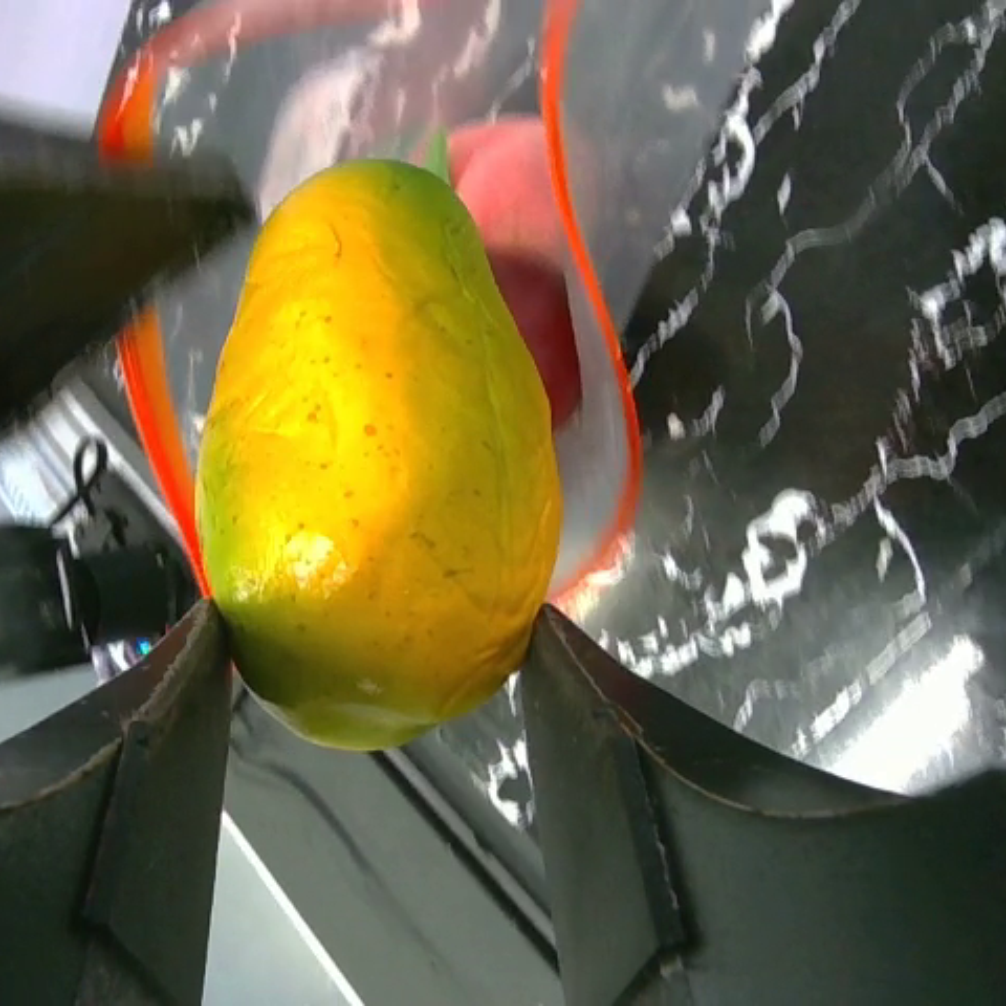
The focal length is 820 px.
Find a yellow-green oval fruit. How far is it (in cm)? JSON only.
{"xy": [380, 487], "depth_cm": 12.0}
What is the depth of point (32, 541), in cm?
45.0
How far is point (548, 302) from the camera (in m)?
0.290
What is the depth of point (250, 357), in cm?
13.6
